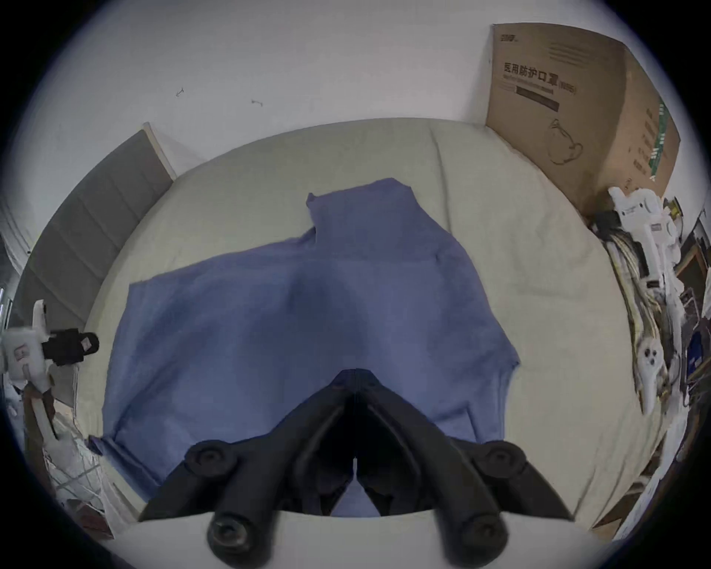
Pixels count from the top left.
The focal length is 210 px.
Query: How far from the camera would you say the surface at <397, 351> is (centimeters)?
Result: 18.9
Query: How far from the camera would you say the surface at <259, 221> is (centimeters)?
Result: 33.0
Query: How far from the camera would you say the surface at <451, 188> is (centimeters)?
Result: 32.1
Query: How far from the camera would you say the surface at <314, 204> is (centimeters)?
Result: 32.8
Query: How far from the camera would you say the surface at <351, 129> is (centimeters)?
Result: 56.3
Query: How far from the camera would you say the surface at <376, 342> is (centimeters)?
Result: 19.4
